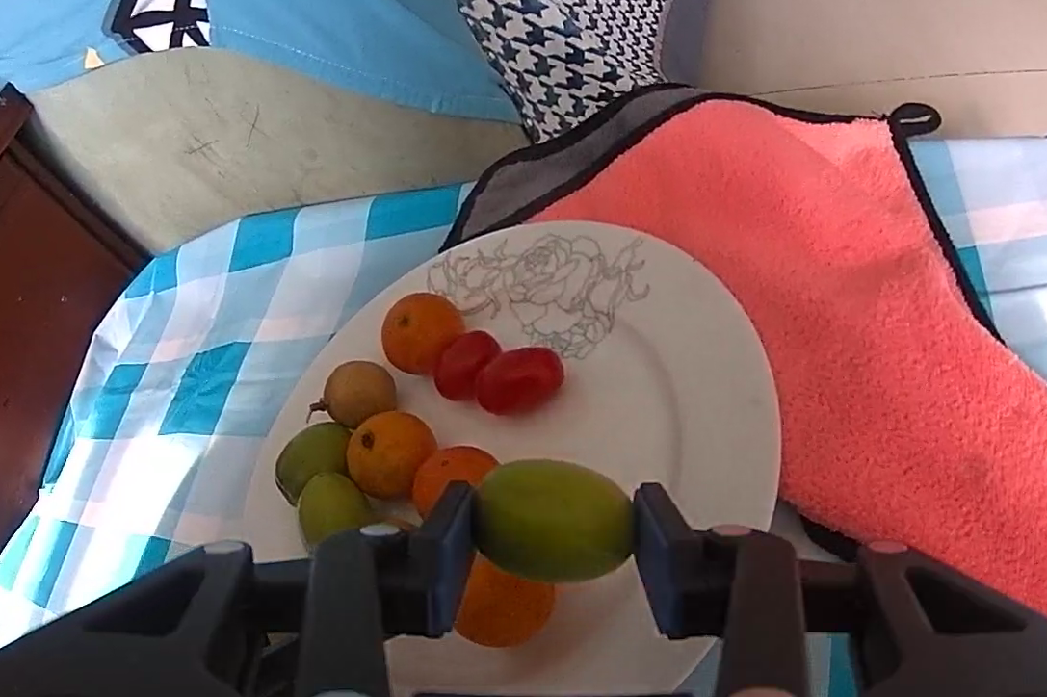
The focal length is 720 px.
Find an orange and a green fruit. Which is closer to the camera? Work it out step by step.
Orange: at (424, 323), depth ≈ 25.7 cm
Green fruit: at (547, 519), depth ≈ 12.9 cm
Compare the depths: 12.9 < 25.7
Answer: green fruit
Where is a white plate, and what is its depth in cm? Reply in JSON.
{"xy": [665, 398], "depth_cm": 21.7}
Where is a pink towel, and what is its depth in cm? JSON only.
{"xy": [916, 432], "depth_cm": 16.0}
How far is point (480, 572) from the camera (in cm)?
18.2
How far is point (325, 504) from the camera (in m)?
0.223
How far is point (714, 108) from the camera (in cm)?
24.7
